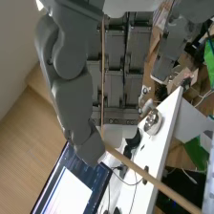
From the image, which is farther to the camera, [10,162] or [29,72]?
[29,72]

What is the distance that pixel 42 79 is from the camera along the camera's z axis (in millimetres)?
2559

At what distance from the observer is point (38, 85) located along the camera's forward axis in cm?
251.8

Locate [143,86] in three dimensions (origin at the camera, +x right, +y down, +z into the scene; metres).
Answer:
(0.760, -0.325, 2.814)

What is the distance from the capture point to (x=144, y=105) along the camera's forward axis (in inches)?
104.22

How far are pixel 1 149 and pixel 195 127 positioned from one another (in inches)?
112.11

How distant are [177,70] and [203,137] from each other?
164.4 cm

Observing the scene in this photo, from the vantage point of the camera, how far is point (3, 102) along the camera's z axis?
2246 mm

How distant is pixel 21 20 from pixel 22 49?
14.32 inches

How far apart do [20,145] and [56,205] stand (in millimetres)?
2042

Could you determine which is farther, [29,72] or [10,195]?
[29,72]

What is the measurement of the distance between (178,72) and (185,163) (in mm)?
1239

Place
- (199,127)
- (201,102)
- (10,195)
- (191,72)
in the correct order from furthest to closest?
(10,195) → (191,72) → (201,102) → (199,127)

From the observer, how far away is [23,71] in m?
2.364

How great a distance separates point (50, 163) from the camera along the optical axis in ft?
7.702

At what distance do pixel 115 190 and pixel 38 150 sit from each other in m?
2.021

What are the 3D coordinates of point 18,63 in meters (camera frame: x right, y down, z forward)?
(-1.511, -0.545, 2.184)

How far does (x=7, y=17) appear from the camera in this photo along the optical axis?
66.16 inches

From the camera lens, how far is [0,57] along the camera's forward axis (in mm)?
1831

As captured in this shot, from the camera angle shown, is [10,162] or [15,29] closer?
[15,29]

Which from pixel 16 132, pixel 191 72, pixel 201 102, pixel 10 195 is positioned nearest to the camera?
pixel 201 102

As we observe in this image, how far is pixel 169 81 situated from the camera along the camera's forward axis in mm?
2395

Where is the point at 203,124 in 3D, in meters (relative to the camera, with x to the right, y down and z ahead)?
(0.463, 0.067, 0.635)
